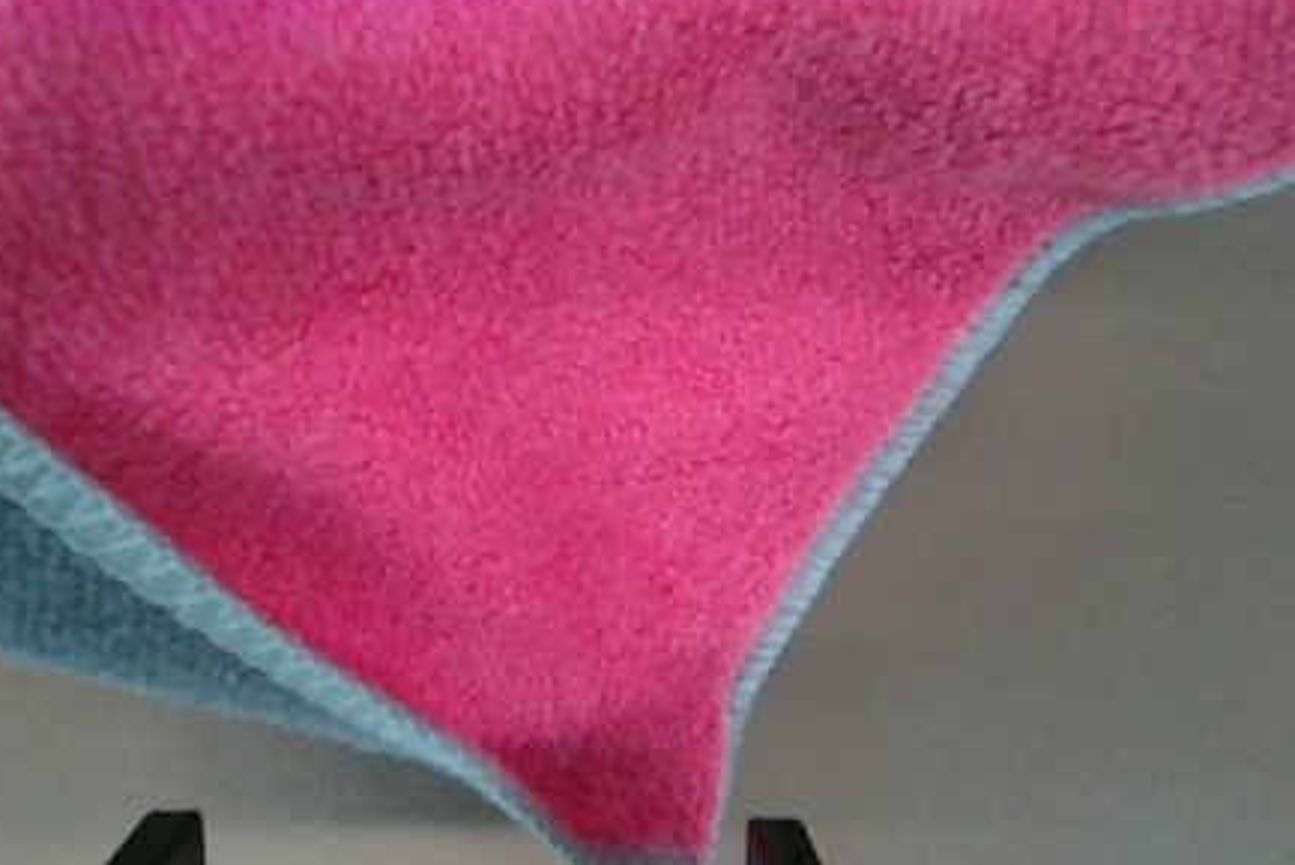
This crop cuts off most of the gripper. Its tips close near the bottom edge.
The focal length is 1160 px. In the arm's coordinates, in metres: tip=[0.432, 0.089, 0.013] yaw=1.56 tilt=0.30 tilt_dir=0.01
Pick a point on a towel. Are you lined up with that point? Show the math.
Towel: at (357, 258)
Spot straight below the gripper: (489, 770)
Error right in the picture ≈ -0.009 m
Error up in the picture ≈ 0.090 m
Picture right, in the arm's axes = (cos(yaw), sin(yaw)) = (cos(1.56), sin(1.56)) = (0.011, 1.000)
Picture up, in the arm's axes = (-sin(yaw), cos(yaw)) = (-1.000, 0.011)
Move = error right · picture right + error up · picture up = -0.009 · (0.011, 1.000) + 0.090 · (-1.000, 0.011) = (-0.090, -0.008) m
Target = tip + move = (0.432, 0.089) + (-0.090, -0.008) = (0.342, 0.081) m
Distance to move = √((-0.090)² + (-0.008)²) = 0.090 m
Lined up (within 0.02 m)? 0.090 ≥ 0.02, so no
